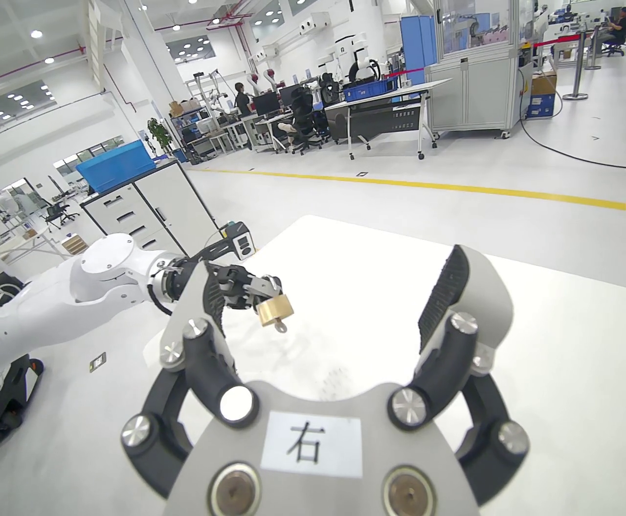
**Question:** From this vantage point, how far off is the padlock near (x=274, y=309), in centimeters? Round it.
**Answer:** 31

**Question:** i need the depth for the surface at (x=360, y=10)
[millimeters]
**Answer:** 5633

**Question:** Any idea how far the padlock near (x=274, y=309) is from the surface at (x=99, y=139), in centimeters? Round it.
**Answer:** 811

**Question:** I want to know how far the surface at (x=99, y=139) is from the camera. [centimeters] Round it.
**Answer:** 545

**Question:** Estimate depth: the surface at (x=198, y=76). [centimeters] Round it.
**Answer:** 587

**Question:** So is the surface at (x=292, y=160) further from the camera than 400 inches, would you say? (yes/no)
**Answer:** no

